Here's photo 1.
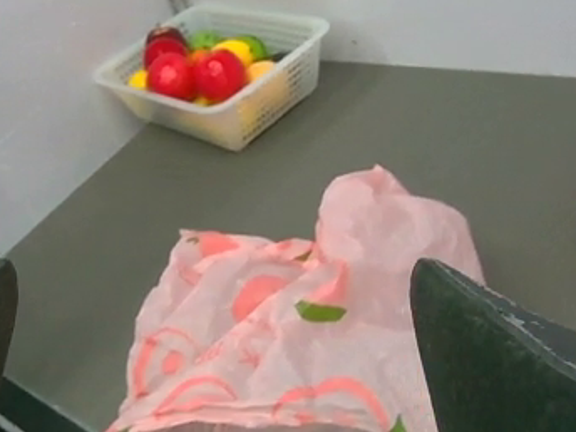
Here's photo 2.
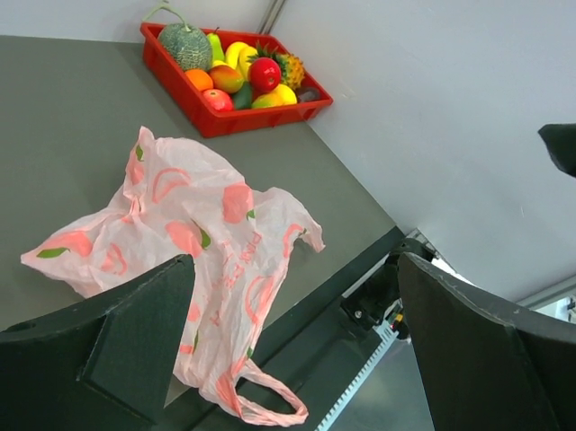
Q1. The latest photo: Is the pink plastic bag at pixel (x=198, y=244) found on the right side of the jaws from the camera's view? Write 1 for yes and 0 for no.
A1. 0

